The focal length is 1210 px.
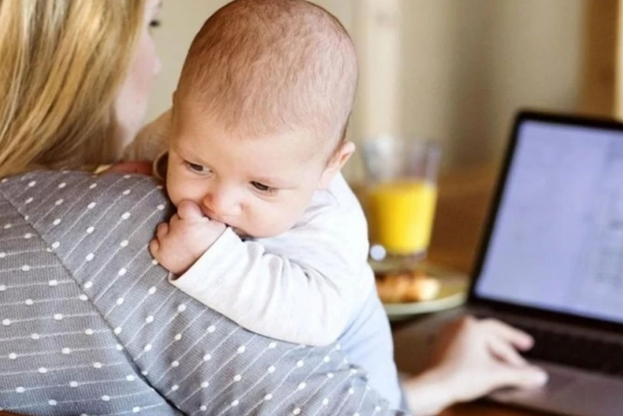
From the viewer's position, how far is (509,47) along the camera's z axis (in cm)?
410

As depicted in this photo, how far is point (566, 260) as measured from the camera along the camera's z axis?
4.93 ft

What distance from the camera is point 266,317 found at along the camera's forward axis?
83 centimetres

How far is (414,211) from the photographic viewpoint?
5.54 feet

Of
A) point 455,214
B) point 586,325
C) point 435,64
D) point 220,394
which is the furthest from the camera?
point 435,64

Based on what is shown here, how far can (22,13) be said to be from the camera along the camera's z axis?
0.96m

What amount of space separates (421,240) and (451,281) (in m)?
0.09

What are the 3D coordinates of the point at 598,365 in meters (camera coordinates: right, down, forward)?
(0.32, 0.17, 1.32)

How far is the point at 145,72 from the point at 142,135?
58mm

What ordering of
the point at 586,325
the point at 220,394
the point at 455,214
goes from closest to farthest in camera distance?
the point at 220,394 < the point at 586,325 < the point at 455,214

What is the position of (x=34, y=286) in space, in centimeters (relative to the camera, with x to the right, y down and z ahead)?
(-20, 6, 86)

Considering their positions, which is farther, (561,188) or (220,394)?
(561,188)

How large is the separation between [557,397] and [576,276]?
0.96 ft

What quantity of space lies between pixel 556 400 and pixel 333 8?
2.49 m

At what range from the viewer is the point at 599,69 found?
2630 mm

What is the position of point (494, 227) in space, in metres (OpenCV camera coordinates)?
(0.24, 0.02, 1.57)

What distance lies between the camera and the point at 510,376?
1.25 metres

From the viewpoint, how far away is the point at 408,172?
1.69 metres

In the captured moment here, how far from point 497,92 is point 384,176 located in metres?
2.51

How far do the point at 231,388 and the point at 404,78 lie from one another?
122 inches

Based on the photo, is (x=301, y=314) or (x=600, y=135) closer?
(x=301, y=314)

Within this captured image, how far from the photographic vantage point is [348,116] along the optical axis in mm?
882

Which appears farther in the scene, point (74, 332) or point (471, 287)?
point (471, 287)
